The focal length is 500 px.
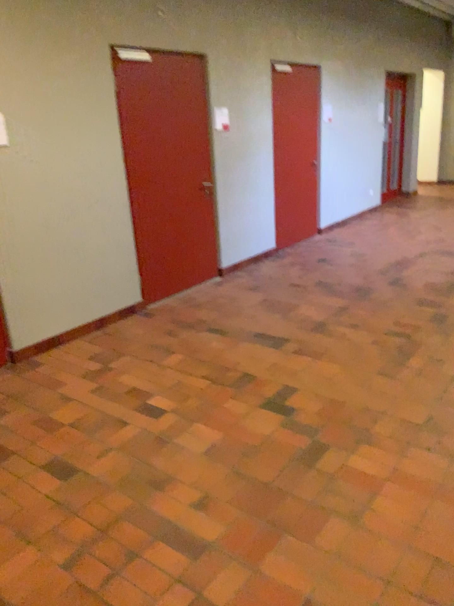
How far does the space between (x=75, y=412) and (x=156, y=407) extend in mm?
472

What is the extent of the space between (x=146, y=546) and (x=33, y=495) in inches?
26.1

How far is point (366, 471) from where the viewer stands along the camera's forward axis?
230 centimetres

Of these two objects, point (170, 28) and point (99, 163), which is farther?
point (170, 28)

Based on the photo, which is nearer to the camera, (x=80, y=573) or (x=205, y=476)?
(x=80, y=573)

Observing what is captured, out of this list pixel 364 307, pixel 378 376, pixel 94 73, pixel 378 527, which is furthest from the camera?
pixel 364 307

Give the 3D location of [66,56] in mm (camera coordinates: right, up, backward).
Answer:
(-1146, 1717, -3609)

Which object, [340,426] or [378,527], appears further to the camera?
[340,426]

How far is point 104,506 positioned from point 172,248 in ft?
9.80

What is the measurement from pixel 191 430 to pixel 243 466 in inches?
16.7

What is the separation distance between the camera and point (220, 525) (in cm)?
205

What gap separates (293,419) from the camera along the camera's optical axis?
108 inches

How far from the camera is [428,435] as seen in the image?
2.56m

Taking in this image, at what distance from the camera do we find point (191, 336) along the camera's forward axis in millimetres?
3951

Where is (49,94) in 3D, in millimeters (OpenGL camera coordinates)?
(-1243, 1421, -3547)

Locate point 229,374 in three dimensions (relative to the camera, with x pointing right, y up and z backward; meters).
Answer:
(0.02, -0.51, -3.31)

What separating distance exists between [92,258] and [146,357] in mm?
1005

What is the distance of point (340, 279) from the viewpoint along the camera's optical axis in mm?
4848

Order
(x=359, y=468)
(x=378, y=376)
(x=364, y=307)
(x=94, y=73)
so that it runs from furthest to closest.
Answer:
(x=364, y=307)
(x=94, y=73)
(x=378, y=376)
(x=359, y=468)

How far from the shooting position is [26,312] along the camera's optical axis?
144 inches

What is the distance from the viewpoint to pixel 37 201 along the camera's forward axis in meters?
3.60

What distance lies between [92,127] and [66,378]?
192 centimetres

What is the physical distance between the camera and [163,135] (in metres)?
4.54
